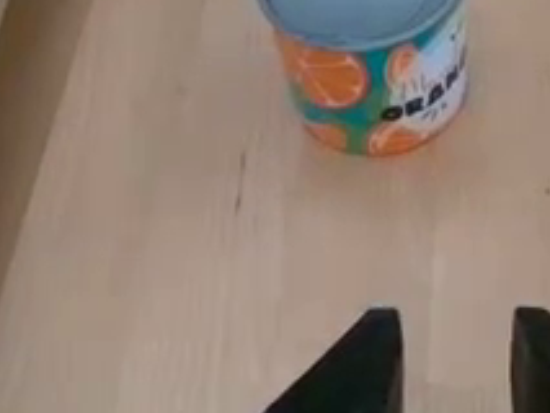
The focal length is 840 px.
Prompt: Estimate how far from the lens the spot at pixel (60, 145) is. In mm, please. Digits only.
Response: 311

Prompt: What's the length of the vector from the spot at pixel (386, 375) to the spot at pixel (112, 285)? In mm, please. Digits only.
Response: 206

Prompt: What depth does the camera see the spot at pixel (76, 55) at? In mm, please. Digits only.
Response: 331

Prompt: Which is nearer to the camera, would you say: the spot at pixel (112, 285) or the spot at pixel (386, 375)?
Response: spot at pixel (386, 375)

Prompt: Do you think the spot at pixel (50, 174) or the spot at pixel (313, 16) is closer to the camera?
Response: spot at pixel (313, 16)

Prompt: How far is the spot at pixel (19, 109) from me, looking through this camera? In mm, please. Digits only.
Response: 323

